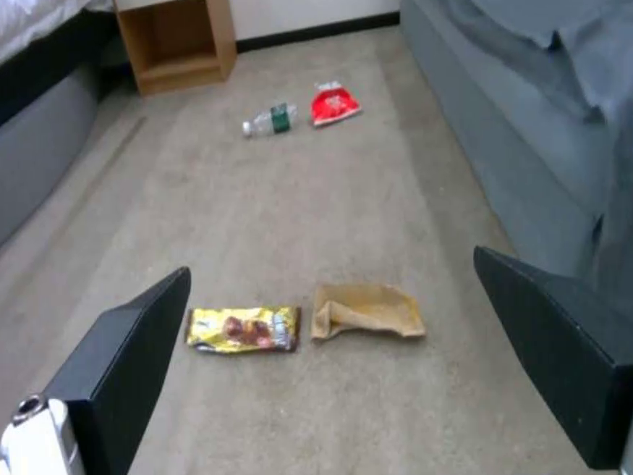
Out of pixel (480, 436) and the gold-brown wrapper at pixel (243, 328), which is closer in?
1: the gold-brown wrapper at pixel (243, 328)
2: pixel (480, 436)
2
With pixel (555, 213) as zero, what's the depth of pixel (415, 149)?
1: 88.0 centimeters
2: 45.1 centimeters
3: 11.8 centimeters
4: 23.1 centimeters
2
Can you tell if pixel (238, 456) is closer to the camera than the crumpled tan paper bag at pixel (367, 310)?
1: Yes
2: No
1
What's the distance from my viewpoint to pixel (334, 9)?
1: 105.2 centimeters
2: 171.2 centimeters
2
